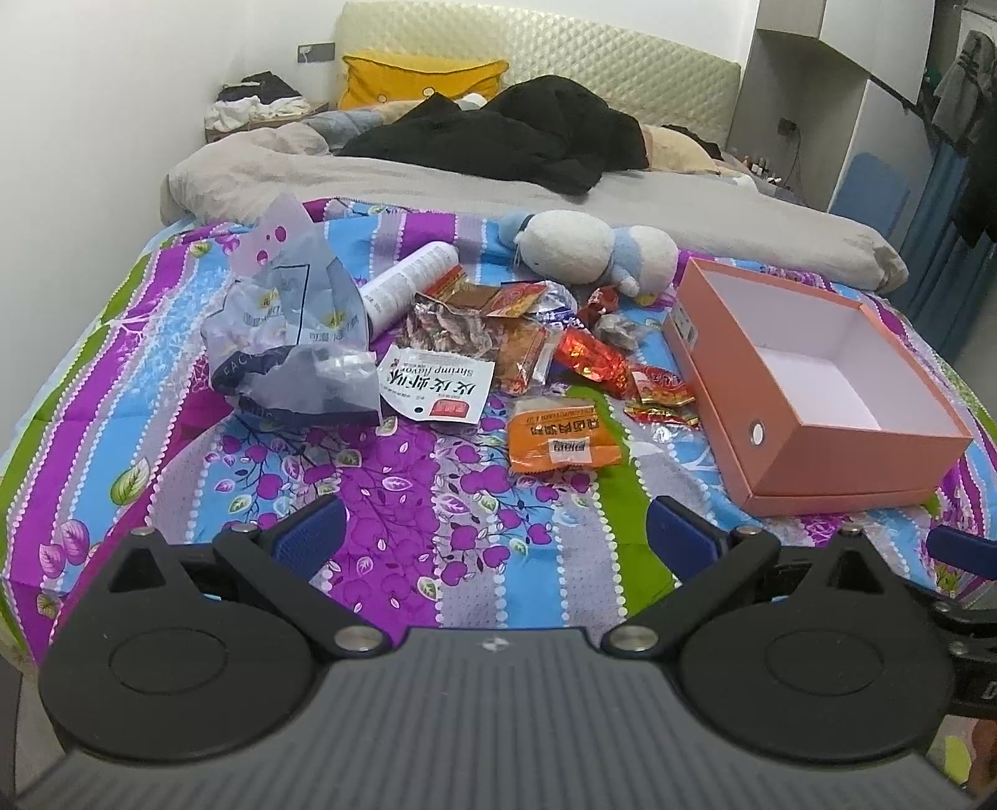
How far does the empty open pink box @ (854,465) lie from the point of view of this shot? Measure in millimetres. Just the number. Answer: 340
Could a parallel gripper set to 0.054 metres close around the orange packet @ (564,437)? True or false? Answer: false
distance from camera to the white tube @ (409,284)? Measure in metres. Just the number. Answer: 0.543
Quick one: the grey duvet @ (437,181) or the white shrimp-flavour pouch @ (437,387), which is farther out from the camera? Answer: grey duvet
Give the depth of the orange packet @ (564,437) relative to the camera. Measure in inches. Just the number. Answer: 15.6
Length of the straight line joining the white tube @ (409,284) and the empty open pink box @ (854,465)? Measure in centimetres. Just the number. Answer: 52.5
